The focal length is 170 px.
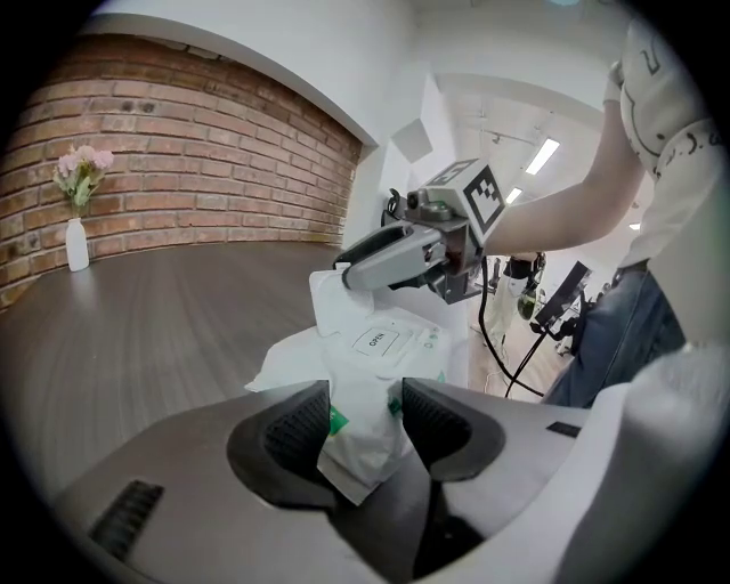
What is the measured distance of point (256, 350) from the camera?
15.8 centimetres

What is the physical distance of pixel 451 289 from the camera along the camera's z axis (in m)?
0.20

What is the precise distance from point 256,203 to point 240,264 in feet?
1.29

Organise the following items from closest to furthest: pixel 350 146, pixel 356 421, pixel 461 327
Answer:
1. pixel 356 421
2. pixel 461 327
3. pixel 350 146

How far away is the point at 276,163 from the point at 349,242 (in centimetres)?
64.7

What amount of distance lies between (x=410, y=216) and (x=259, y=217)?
0.71m

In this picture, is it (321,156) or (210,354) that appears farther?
(321,156)

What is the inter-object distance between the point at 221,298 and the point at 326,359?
0.23 metres

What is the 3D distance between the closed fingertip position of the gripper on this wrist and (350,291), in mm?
77

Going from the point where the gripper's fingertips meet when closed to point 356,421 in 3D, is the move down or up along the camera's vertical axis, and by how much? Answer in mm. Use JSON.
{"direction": "down", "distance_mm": 22}

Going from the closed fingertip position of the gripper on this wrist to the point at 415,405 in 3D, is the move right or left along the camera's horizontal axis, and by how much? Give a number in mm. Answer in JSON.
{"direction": "right", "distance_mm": 18}

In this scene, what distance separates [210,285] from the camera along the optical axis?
0.809ft

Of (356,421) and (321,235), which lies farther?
(321,235)

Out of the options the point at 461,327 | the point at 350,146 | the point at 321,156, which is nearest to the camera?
the point at 461,327

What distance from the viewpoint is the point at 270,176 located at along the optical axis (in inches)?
23.46

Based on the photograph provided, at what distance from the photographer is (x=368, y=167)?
946 millimetres

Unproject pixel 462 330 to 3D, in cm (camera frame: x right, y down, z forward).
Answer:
(18.7, 7.4, 30.3)

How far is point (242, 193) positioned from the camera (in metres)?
0.53

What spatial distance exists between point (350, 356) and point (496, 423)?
0.09 metres

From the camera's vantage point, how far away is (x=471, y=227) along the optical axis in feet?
0.47

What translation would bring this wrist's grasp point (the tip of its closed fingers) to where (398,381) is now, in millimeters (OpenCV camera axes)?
(13, 4, -8)

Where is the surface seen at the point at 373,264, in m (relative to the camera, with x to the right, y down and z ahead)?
(0.006, -0.023, 0.141)

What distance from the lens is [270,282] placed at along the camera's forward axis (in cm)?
32.1

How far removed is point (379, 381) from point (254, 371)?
0.12 metres

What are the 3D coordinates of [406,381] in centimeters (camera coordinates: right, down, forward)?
(2.4, 5.2, 9.1)

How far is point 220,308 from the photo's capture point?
0.661 feet

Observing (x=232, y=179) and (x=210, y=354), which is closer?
(x=210, y=354)
